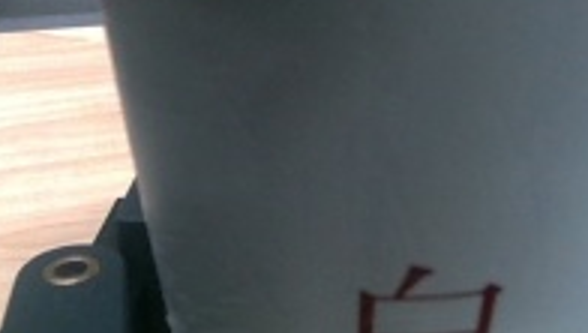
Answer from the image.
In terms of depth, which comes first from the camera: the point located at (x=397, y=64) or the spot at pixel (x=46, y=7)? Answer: point located at (x=397, y=64)
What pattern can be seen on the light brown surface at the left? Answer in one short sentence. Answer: It has a streaky wood-grain pattern.
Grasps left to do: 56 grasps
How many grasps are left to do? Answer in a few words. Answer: 56 grasps
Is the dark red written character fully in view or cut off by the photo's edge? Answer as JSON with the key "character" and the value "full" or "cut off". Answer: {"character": "cut off"}
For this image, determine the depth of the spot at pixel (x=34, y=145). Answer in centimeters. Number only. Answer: 32.4
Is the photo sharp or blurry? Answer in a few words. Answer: Somewhat blurry
